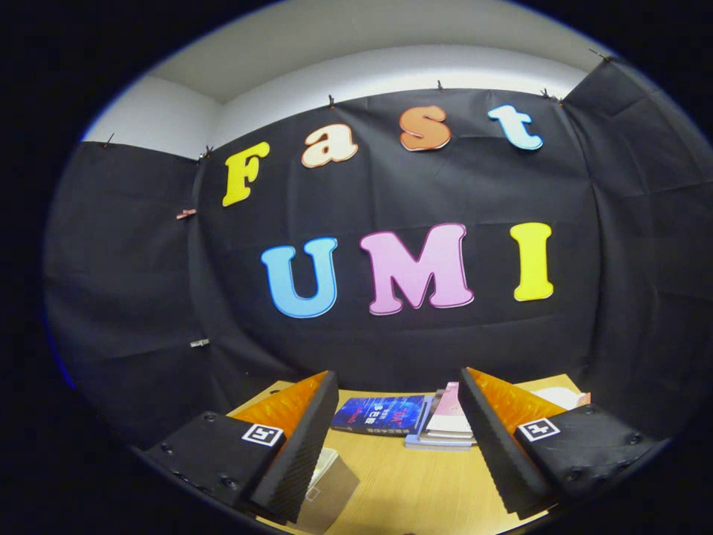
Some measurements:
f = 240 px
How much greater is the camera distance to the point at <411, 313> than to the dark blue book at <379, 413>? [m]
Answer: Subtracting the depth of the dark blue book at <379, 413> from that of the point at <411, 313> gives 0.256 m.
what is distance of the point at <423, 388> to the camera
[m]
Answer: The depth of the point at <423, 388> is 0.803 m.
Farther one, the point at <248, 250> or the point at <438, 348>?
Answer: Of the two, the point at <248, 250> and the point at <438, 348>, the farther is the point at <248, 250>.
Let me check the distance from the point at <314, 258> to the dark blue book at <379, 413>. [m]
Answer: The estimated distance from the dark blue book at <379, 413> to the point at <314, 258> is 0.661 m.
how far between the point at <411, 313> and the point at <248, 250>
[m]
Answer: From the point at <411, 313> to the point at <248, 250> it is 0.777 m.
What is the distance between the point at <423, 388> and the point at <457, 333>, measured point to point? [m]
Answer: The point at <423, 388> and the point at <457, 333> sit about 0.293 m from each other.
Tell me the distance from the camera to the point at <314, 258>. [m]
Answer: The z-distance from the camera to the point at <314, 258> is 0.938 m.
